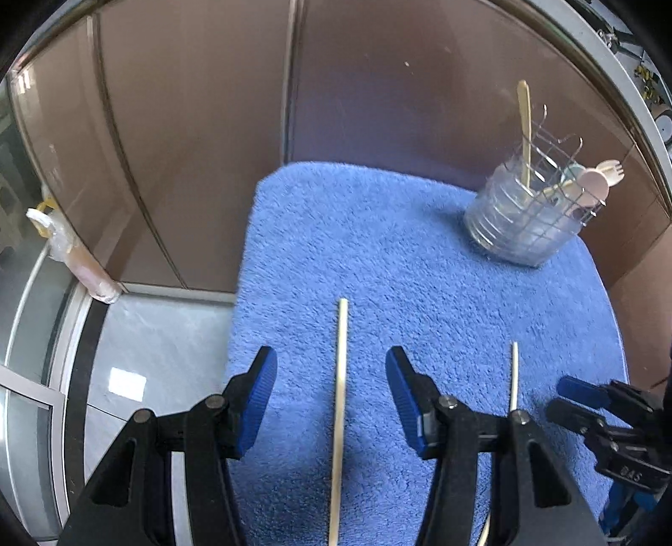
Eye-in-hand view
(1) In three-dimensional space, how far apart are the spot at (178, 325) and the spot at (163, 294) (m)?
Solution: 0.098m
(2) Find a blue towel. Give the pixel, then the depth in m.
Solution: (378, 252), 0.234m
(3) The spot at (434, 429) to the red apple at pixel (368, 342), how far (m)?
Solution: not in view
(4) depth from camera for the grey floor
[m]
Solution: 0.578m
